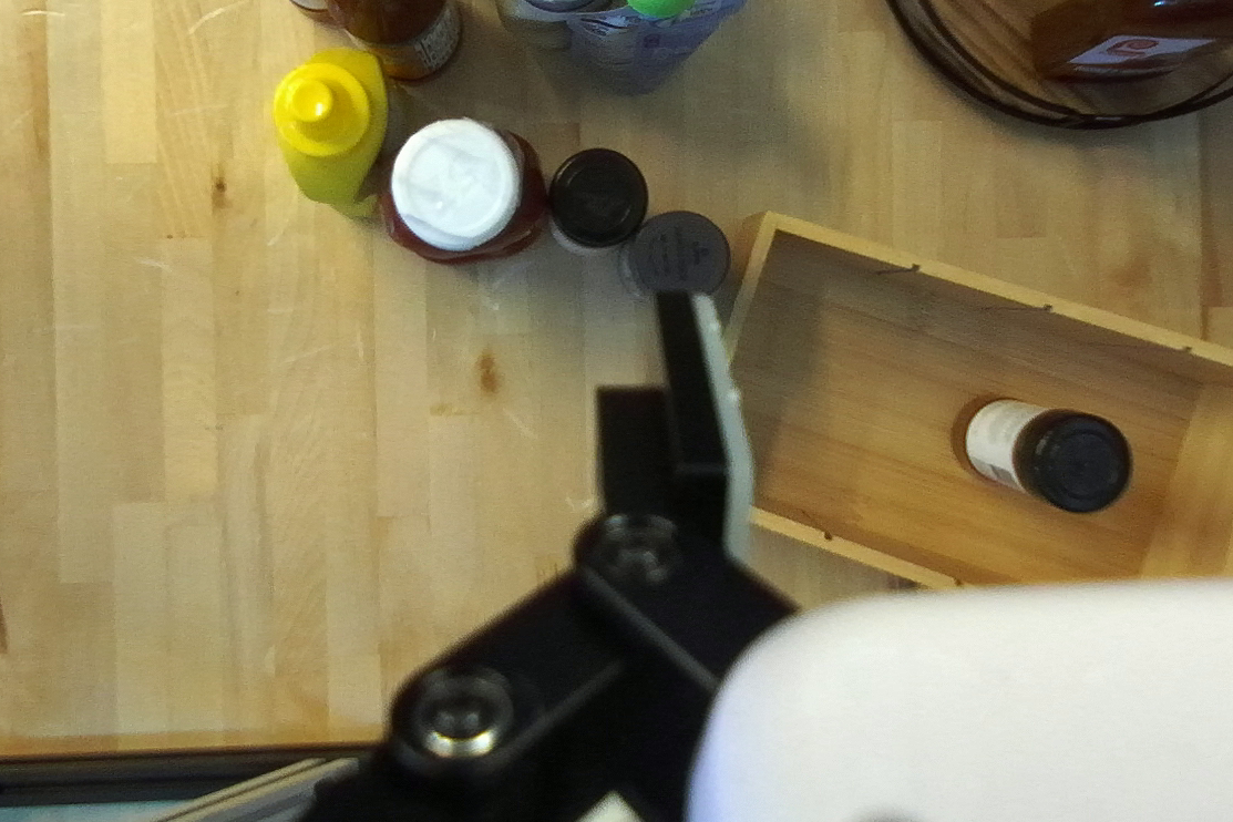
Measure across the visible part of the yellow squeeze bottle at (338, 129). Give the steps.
Physical size ≈ 4.5 cm
Endpoints: (275, 119), (383, 137)
Apparent size = sqrt((383 - 275)^2 + (137 - 119)^2) = 109 px
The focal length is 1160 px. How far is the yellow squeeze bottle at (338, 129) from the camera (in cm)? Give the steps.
Distance = focal length * physical size / apparent size = 1160 * 4.5 / 109 = 47.9 cm
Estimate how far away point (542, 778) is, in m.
0.108
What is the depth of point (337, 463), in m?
0.625
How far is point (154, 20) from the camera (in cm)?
62.0
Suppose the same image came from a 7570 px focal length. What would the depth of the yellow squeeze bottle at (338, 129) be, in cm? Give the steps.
Distance = focal length * physical size / apparent size = 7570 * 4.5 / 109 = 312.5 cm
